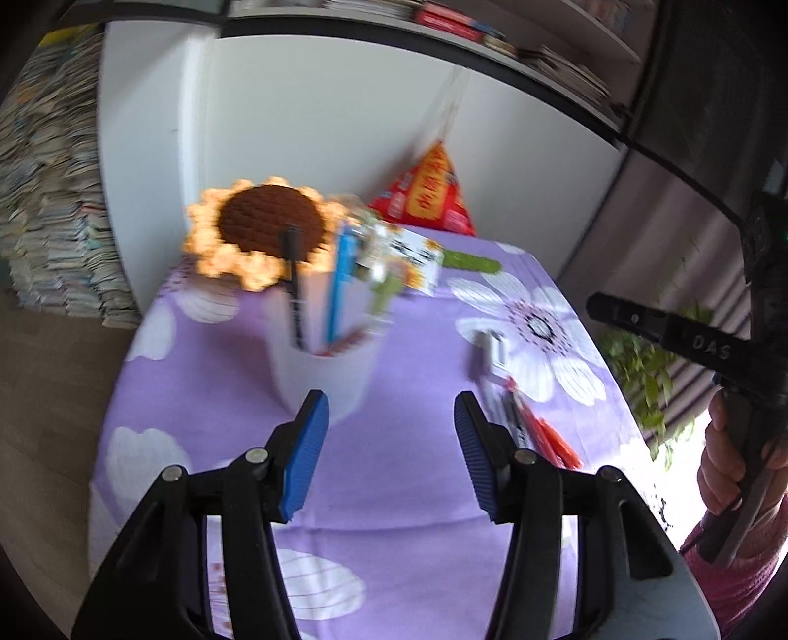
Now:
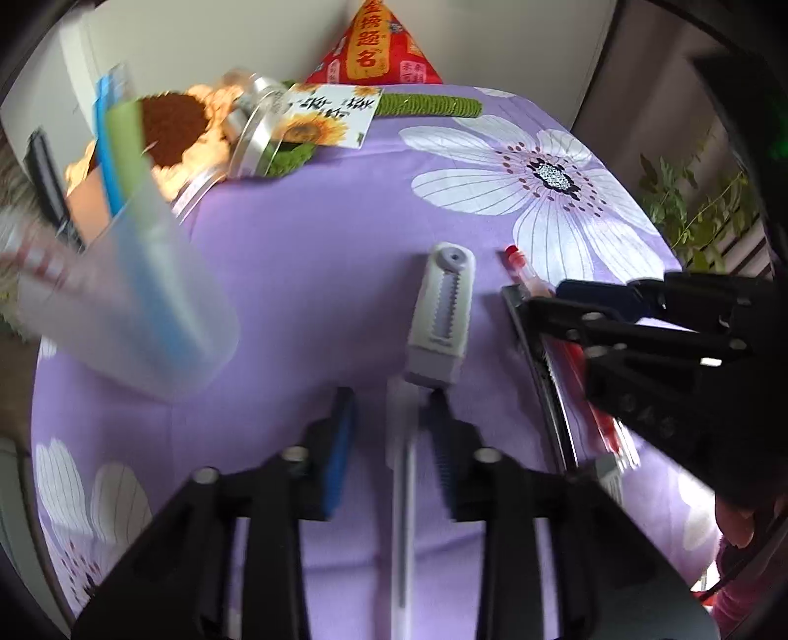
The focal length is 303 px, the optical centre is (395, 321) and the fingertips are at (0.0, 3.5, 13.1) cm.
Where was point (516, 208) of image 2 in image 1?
[513, 348]
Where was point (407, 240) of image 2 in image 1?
[452, 360]
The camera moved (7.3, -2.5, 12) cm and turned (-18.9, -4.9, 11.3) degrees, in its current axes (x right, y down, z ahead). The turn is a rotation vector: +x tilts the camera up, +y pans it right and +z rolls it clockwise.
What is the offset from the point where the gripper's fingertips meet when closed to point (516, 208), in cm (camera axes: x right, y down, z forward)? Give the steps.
In image 1: (513, 348)
Lens distortion: too large to triangulate
Estimated depth ~ 19.1 cm
Right of the camera ~ 8.6 cm
Down from the camera ~ -7.9 cm
From the fingertips = (right, down, depth) - fingertips = (8.6, -7.9, 19.1) - (0.0, 3.5, 13.1) = (8.6, -11.4, 6.0) cm
Would the fingertips close on that exact spot? no
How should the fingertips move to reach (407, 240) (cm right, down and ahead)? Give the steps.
In image 1: (452, 360)
Lens distortion: small
Corrected for the turn = (452, 360) rotated by (18.9, 4.9, -11.3) degrees = (477, 244)
Disparity in x = 477 - 407 = 70 px
Pixels from centre = 477 - 395 = 82 px
Depth = (focal length * move right - pixels from centre * move ahead) / disparity = (303 * 7.3 - 82 * 12) / 70 = (2211.9 - 984) / 70 = 1227.9 / 70 = 17.5 cm
Right of the camera = (x - centre x) * depth / focal length = (407 - 395) * 17.5 / 303 = 0.7 cm
Down from the camera = (y - centre y) * depth / focal length = (240 - 321) * 17.5 / 303 = -4.7 cm
From the fingertips = (right, down, depth) - fingertips = (0.7, -4.7, 17.5) - (0.0, 3.5, 13.1) = (0.7, -8.2, 4.4) cm
Would the fingertips close on that exact spot? no
